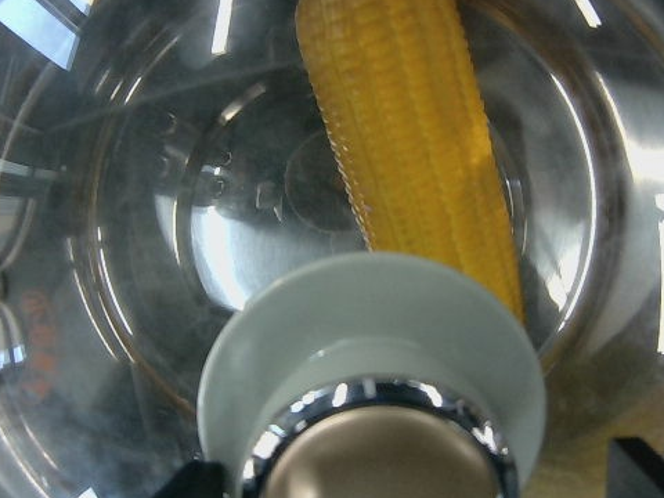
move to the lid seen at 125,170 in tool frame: 3.7 in left, 2.7 in up and 2.7 in forward
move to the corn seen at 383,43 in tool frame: 0.2 in left, 4.1 in up and 1.1 in forward
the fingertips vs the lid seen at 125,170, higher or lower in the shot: lower
